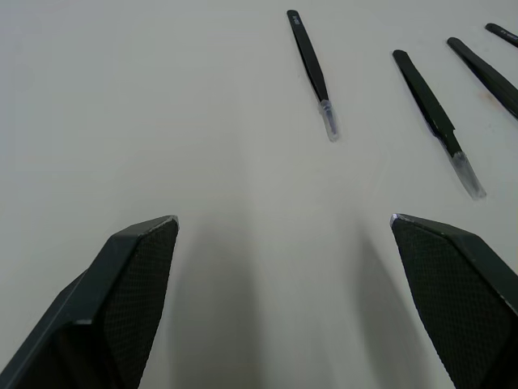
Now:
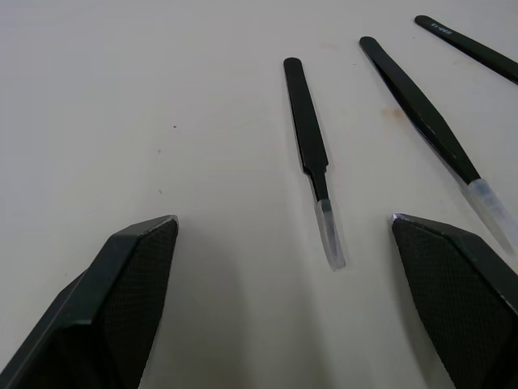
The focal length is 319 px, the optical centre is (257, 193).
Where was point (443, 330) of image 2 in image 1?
on the gripper
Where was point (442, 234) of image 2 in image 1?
on the gripper
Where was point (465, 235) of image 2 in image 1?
on the gripper
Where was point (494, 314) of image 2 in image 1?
on the gripper
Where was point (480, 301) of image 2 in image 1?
on the gripper
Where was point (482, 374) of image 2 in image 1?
on the gripper
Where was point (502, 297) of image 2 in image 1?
on the gripper
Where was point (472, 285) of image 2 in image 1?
on the gripper
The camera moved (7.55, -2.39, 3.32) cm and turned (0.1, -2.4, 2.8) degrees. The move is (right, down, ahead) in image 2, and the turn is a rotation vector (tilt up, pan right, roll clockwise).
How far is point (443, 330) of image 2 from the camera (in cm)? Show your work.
Same point in image 1: it moves with the camera, so can't triangulate
Estimated depth ≈ 7.2 cm
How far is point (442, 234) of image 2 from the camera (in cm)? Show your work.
Same point in image 1: it moves with the camera, so can't triangulate
Estimated depth ≈ 7.4 cm
